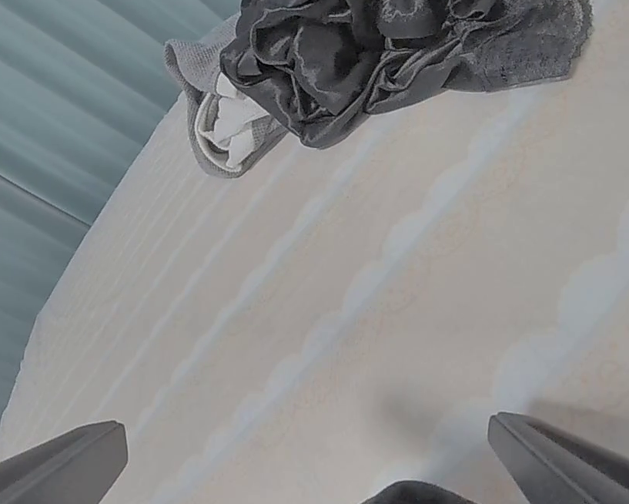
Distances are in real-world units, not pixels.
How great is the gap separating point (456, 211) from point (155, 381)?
249 millimetres

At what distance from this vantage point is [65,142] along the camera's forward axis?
52.01 inches

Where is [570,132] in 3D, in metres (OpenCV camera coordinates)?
(0.095, -0.042, 0.129)

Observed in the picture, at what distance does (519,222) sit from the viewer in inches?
5.18

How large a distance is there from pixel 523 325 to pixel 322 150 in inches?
7.14

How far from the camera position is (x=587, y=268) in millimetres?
107

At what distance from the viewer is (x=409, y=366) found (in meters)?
0.139

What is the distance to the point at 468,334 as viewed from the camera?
0.420 ft

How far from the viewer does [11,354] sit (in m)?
1.720

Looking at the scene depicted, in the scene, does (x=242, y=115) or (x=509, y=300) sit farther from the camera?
(x=242, y=115)

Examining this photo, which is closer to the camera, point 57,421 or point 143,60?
point 57,421

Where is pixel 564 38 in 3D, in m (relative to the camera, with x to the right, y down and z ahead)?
(0.107, -0.088, 0.139)

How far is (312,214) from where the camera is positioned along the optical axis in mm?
233

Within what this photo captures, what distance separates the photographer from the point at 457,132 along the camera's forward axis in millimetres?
173

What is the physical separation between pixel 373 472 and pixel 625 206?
119mm

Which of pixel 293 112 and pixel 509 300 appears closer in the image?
pixel 509 300

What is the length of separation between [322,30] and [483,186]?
13.9 centimetres

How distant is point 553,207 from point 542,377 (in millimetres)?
56

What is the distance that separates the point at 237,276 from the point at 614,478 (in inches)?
9.35

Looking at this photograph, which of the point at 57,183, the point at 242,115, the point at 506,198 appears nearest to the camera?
the point at 506,198

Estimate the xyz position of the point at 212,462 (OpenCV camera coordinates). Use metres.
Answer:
(-0.052, 0.110, 0.192)

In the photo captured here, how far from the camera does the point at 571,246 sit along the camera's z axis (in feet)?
0.372

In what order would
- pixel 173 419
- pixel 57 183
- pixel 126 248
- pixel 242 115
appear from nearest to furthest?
pixel 173 419 → pixel 242 115 → pixel 126 248 → pixel 57 183
